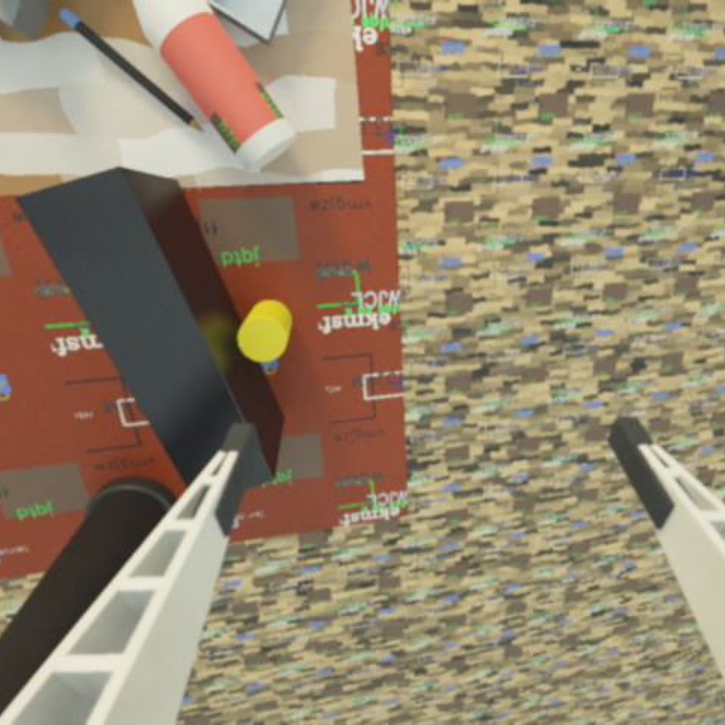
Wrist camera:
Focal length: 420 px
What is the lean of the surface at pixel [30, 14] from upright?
0°
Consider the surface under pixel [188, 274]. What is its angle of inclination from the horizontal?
90°
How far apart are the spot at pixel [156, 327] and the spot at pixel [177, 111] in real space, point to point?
19.6 cm
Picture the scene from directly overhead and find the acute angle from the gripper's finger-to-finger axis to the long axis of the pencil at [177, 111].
42°
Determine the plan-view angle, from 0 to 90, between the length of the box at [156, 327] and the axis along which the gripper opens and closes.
74°
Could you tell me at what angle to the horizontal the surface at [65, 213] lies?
0°
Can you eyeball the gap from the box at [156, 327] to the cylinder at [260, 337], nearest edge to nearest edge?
0.7 cm
